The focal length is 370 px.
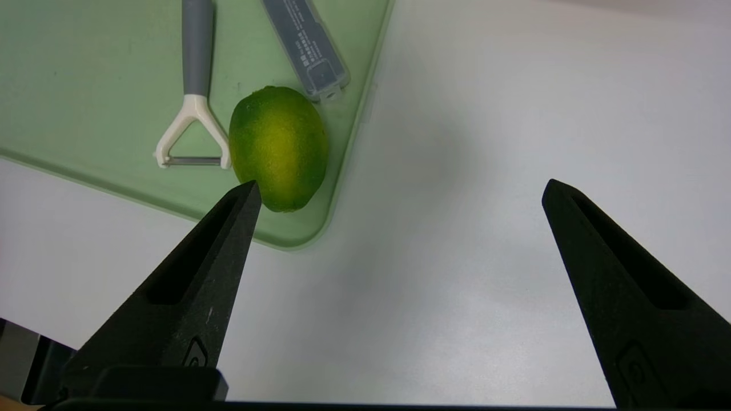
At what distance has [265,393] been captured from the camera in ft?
0.94

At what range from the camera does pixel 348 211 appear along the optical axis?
0.925 feet

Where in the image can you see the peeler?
(194,85)

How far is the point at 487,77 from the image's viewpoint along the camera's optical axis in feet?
0.88

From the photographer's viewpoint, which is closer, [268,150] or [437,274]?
[268,150]

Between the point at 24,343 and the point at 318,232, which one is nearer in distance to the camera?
the point at 318,232

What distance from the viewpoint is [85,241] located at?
324 mm

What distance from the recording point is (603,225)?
9.0 cm

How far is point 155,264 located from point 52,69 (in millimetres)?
205

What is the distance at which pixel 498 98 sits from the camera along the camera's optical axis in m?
0.27

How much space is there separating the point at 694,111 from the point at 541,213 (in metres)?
0.12

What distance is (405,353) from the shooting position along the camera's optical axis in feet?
0.88

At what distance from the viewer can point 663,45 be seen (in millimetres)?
249

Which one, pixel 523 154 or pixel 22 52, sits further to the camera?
pixel 22 52

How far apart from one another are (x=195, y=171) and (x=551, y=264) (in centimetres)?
28.2

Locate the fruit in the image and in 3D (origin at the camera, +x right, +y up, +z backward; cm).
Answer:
(280, 145), at (-5.4, 3.8, -22.8)

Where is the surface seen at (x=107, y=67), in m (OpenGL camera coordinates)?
(-0.230, 0.124, -0.324)

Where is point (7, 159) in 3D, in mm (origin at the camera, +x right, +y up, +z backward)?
(-330, 44, -336)

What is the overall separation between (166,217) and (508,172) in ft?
0.90
